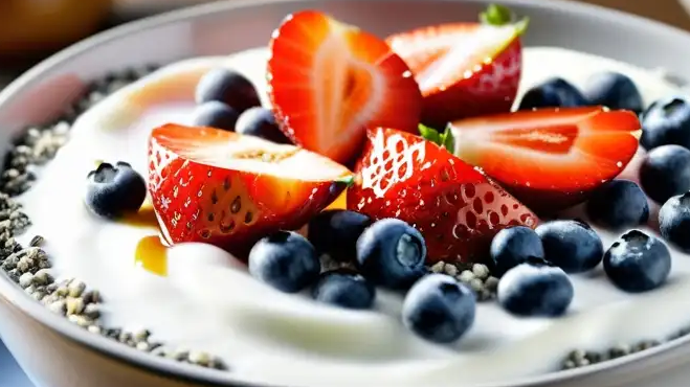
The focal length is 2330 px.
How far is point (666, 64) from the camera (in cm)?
50.9
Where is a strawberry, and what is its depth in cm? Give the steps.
Location: (235, 185)
Opposite edges: (149, 181), (341, 190)
Apparent span = √((341 − 149)² + (190 − 181)²) = 192 px
Actual span ≈ 3.6 cm
Distance from the camera = focal length × actual span ÷ apparent span = 2330 × 3.6 ÷ 192 = 43.7 cm
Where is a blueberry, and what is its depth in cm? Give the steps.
Location: (439, 309)
Opposite edges: (402, 308), (475, 310)
Apparent span = √((475 − 402)² + (310 − 308)²) = 73 px
Actual span ≈ 1.3 cm
Distance from the camera = focal length × actual span ÷ apparent span = 2330 × 1.3 ÷ 73 = 41.5 cm
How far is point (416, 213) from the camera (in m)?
0.429
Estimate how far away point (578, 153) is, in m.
0.450
